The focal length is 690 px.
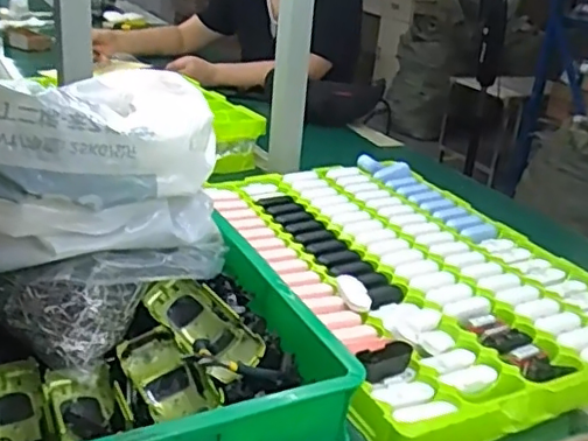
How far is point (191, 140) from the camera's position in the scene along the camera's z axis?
661 millimetres

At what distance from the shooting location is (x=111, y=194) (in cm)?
57.0

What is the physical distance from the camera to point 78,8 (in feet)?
2.90

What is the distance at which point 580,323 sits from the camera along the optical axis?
0.76m

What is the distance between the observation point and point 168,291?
665 mm

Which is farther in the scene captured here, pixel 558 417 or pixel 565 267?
pixel 565 267

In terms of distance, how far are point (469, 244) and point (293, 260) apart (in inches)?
9.66

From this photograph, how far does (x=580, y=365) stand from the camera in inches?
27.09

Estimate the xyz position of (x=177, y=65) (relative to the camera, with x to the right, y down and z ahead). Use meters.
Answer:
(-0.272, -0.361, 1.605)

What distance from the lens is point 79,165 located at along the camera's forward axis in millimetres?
535

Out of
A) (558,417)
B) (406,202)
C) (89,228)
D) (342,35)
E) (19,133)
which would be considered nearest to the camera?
(19,133)

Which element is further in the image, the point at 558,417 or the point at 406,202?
the point at 406,202

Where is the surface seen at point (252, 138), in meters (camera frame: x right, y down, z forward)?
(-0.072, -0.142, 1.187)

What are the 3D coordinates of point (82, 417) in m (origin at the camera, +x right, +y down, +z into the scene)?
(-0.170, 0.158, 0.550)

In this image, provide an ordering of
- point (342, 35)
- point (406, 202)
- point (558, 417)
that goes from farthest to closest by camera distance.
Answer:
point (342, 35)
point (406, 202)
point (558, 417)

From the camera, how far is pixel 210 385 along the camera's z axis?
54.8 cm

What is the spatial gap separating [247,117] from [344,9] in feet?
2.32

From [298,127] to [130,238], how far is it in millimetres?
556

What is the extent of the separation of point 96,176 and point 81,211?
3.5 cm

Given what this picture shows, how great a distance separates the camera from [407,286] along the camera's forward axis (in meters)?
0.81

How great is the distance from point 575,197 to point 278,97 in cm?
157.7

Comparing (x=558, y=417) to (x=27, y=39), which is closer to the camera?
(x=558, y=417)

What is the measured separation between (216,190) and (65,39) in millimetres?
303
